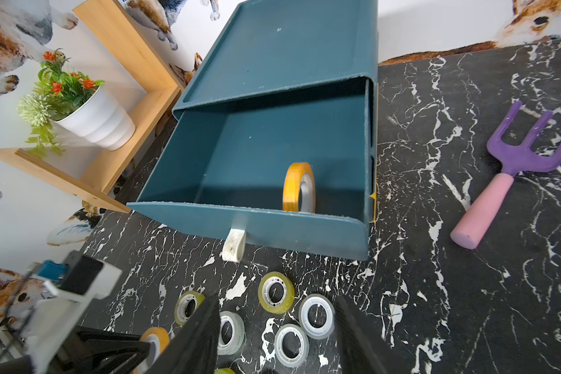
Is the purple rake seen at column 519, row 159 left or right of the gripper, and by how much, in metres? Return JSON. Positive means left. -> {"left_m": -0.306}
